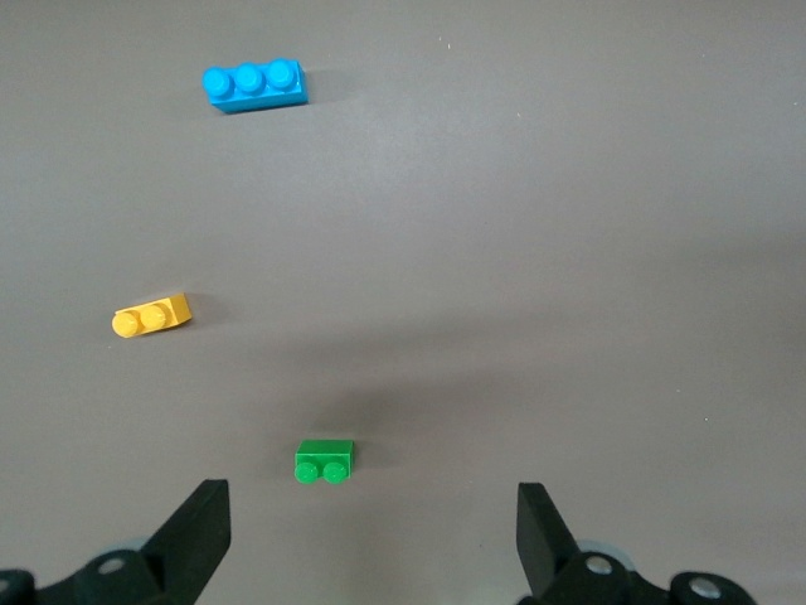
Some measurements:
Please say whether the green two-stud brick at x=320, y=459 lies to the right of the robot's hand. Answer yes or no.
no
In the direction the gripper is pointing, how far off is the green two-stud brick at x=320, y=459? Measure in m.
0.381 m
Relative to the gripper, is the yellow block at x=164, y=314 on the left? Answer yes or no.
yes
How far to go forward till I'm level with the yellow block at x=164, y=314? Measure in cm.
35.7 cm
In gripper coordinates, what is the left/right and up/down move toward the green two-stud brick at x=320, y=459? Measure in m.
left: 0.089 m; down: 0.144 m
